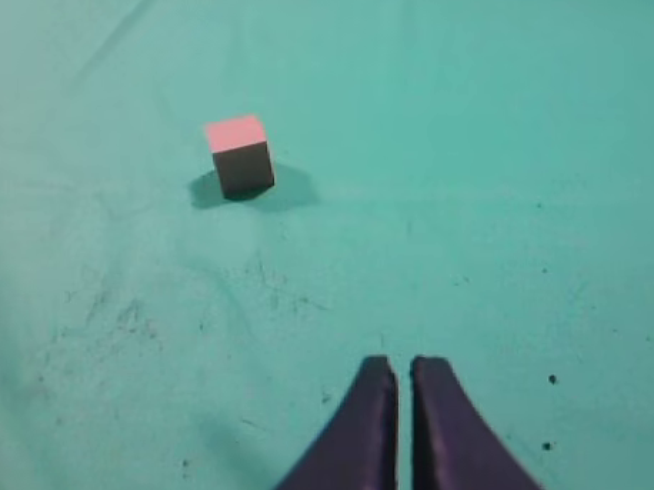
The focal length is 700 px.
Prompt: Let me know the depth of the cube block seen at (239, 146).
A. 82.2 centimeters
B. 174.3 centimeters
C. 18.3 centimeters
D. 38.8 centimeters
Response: D

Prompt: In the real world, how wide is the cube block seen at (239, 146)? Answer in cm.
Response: 2.9 centimeters

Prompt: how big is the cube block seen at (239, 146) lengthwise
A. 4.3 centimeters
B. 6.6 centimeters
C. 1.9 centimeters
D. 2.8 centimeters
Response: A

